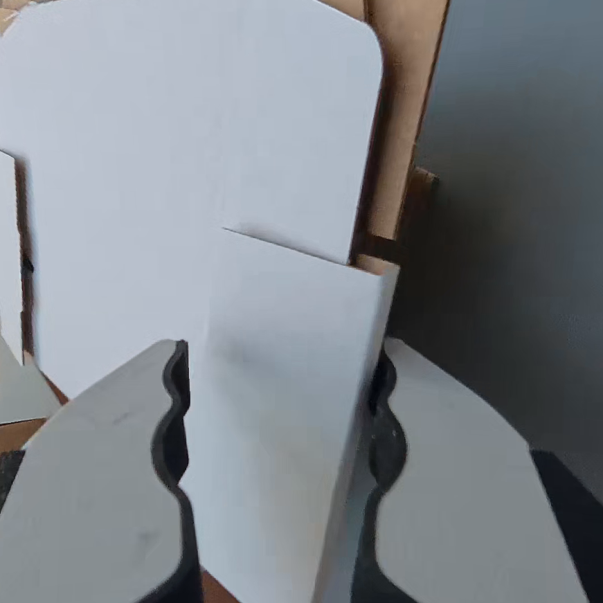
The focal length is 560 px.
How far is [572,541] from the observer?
72mm

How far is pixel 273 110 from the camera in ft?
0.42

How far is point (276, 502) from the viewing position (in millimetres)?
128

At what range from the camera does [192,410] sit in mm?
148

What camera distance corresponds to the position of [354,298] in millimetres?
112

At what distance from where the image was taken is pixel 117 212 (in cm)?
18.9

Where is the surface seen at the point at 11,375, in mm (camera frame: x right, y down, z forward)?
(-228, 62, 427)

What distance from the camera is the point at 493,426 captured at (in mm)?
96

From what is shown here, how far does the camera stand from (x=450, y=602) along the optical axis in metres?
0.06

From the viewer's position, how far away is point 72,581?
0.06m
